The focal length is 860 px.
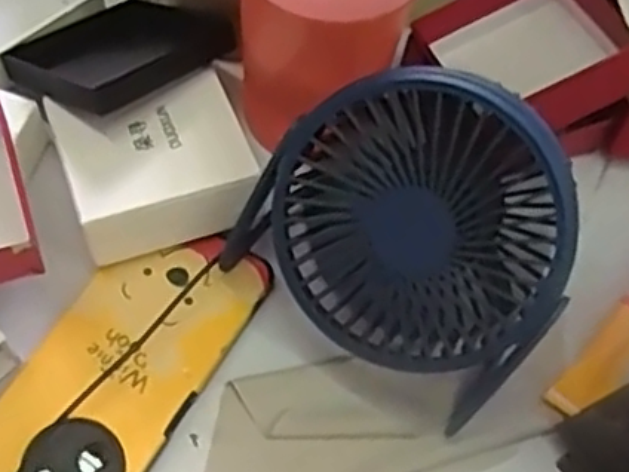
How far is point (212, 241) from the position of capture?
442 millimetres

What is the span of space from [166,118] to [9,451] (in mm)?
180

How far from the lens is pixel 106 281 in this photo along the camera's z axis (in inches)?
16.90

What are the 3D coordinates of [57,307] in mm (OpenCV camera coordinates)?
(-131, 36, 428)

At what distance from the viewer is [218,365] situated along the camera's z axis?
419 mm

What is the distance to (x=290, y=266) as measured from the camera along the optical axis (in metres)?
0.393

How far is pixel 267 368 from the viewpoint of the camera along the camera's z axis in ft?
1.395

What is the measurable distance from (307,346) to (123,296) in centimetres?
9.6

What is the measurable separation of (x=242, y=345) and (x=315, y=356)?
1.46 inches

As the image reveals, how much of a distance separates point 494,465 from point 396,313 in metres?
0.100

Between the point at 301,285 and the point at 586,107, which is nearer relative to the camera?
the point at 301,285

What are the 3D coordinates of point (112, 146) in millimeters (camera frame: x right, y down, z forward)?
(-102, -45, 433)

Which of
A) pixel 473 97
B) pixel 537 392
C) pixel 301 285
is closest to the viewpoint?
pixel 473 97

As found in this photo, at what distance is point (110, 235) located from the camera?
0.412m

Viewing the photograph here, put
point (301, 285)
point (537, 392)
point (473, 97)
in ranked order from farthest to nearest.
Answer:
point (537, 392), point (301, 285), point (473, 97)

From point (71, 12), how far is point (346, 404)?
269 millimetres

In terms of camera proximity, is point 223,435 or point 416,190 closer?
point 416,190

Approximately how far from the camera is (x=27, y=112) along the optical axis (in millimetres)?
444

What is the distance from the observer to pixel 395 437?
415mm

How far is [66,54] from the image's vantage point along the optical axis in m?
0.487

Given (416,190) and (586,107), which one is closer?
(416,190)

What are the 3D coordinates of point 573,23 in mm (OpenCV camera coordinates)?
(148, -121, 509)

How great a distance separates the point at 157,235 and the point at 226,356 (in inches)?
2.74
